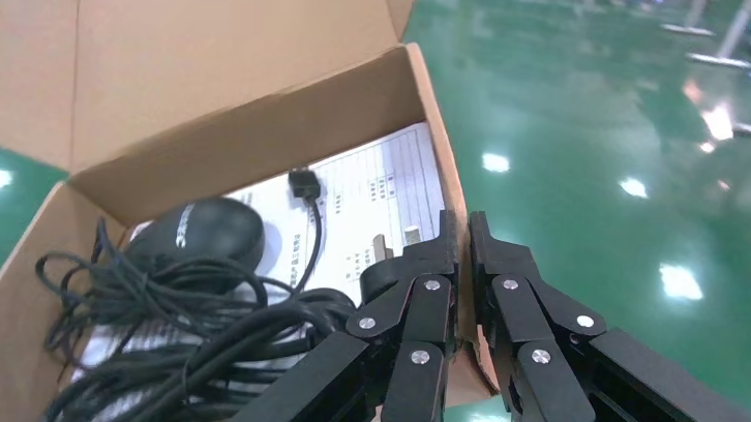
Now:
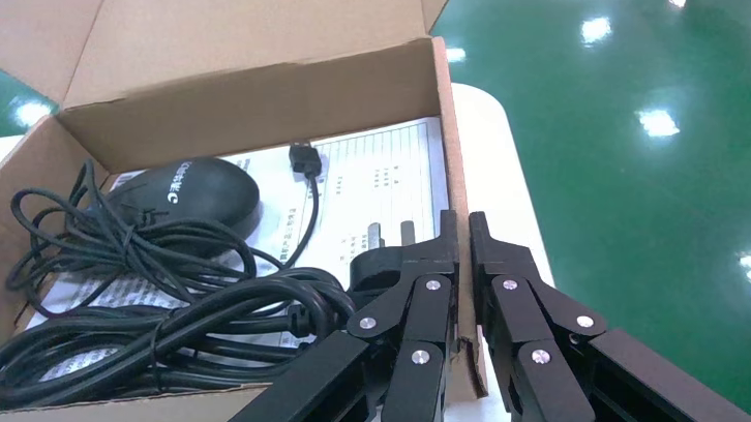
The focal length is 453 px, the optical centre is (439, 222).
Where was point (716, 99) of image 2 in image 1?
[734, 344]
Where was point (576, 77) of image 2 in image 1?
[608, 281]
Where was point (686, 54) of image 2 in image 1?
[714, 286]
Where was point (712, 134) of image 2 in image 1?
[724, 382]
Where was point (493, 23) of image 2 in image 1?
[545, 202]
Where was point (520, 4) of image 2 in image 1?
[573, 190]
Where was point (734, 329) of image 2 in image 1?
out of view
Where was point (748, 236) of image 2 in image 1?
out of view
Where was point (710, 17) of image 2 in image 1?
[743, 253]
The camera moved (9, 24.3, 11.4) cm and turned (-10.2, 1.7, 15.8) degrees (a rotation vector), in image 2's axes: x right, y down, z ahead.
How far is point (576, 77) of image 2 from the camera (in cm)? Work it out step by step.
Same point in image 1: (608, 281)
Lens distortion: small
Corrected for the turn = (608, 281) rotated by (10.2, -1.7, -15.8) degrees = (592, 155)
Shift in y = 155 - 77 = 78 px
Pixels from centre = 155 - 222 = -67 px
Depth = (focal length · move down - pixels from centre · move ahead) / shift = (453 · 24.3 - (-67) · 11.4) / 78 = (11007.9 - (-763.8)) / 78 = 11771.7 / 78 = 150.9 cm
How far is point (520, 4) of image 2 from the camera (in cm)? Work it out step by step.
Same point in image 1: (573, 190)
Lens distortion: small
Corrected for the turn = (573, 190) rotated by (10.2, -1.7, -15.8) degrees = (538, 74)
Shift in y = 74 - 4 = 70 px
Pixels from centre = 74 - 222 = -148 px
Depth = (focal length · move down - pixels from centre · move ahead) / shift = (453 · 24.3 - (-148) · 11.4) / 70 = (11007.9 - (-1687.2)) / 70 = 12695.1 / 70 = 181.4 cm
